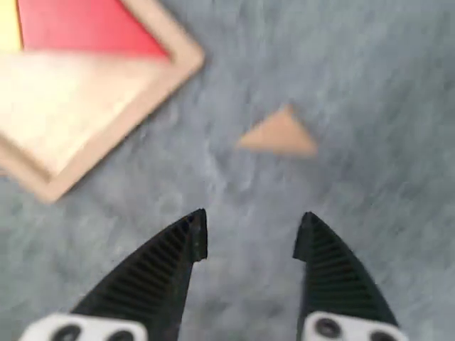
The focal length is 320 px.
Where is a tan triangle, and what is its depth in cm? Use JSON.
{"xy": [279, 134], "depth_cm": 18.5}
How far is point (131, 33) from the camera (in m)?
0.154
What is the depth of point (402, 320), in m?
0.245
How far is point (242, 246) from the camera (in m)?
0.213
